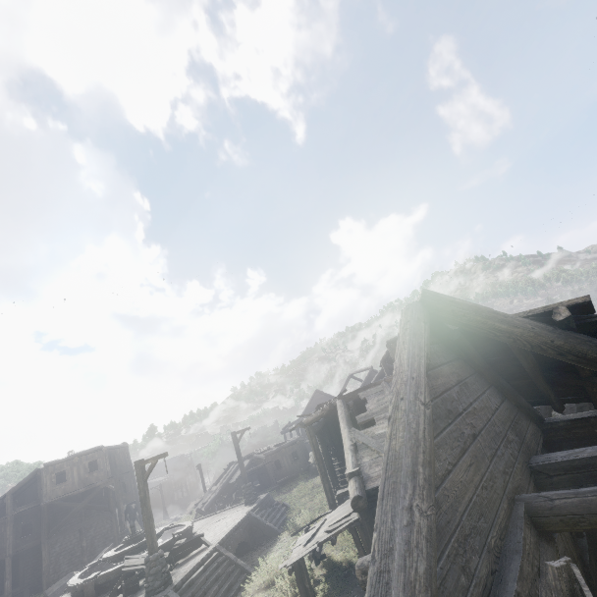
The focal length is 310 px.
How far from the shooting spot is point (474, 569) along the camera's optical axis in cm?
294

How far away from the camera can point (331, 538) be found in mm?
10653

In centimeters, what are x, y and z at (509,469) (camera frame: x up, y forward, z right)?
(-259, 469, 316)

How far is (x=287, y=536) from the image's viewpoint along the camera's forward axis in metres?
17.5

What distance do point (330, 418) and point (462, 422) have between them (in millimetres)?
17652

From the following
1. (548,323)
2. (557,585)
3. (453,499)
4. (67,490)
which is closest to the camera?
(557,585)

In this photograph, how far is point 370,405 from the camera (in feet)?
49.0

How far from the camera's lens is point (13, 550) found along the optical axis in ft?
88.8

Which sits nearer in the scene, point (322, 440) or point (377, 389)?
point (377, 389)

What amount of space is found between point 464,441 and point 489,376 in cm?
258

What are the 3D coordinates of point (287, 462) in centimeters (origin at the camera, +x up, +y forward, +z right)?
(-1799, 3424, -119)

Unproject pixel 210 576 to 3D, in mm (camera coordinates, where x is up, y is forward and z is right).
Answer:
(-11725, 13285, -3672)

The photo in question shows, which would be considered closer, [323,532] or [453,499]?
[453,499]

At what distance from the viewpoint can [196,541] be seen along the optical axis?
15889mm

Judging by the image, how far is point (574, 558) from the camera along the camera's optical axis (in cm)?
549

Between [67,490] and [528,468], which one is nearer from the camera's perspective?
[528,468]

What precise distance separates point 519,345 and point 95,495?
124 feet

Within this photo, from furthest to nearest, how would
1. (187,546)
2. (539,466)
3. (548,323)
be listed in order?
1. (187,546)
2. (539,466)
3. (548,323)

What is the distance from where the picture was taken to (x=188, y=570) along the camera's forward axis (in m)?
12.9

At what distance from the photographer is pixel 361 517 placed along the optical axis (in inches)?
417

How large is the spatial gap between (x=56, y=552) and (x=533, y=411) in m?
37.1

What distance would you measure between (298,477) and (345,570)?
73.2 ft

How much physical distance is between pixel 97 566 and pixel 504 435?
2369 cm
